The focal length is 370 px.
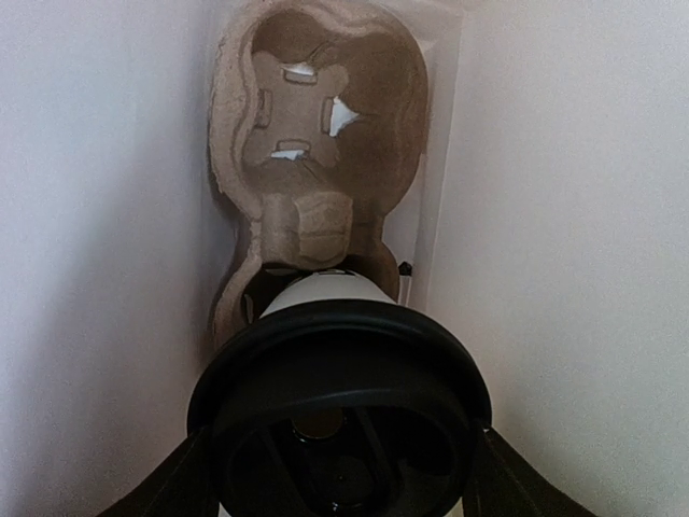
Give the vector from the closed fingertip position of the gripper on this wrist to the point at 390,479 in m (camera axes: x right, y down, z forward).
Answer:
(0.013, 0.005, -0.012)

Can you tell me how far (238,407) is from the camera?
74 mm

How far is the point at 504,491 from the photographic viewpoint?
63 mm

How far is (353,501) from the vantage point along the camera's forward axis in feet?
0.281

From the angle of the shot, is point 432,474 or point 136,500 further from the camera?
point 432,474

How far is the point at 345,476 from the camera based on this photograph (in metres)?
0.084

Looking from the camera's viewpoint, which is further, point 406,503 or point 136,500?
point 406,503

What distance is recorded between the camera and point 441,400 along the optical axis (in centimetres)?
7.2

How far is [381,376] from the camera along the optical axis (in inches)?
2.87

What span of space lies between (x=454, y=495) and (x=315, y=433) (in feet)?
0.134

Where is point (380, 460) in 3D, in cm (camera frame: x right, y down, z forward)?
(1.1, 5.0, 8.1)

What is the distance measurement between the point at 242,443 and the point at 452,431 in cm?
4.6

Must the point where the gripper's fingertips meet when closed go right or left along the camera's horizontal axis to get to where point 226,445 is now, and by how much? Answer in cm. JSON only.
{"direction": "left", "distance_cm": 2.5}

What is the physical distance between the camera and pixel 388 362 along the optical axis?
78mm

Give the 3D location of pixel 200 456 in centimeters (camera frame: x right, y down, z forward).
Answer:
(-3.2, 4.7, 7.5)

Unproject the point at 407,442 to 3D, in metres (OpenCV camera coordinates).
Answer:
(0.017, 0.044, 0.079)

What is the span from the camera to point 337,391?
0.070 meters

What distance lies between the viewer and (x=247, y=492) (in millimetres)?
79

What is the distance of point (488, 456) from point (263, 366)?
0.056 metres

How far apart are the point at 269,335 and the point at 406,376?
3.3 cm

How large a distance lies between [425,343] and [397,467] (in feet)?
0.109

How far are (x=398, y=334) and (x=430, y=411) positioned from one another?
0.020 metres

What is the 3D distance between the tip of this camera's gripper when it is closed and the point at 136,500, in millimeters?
56
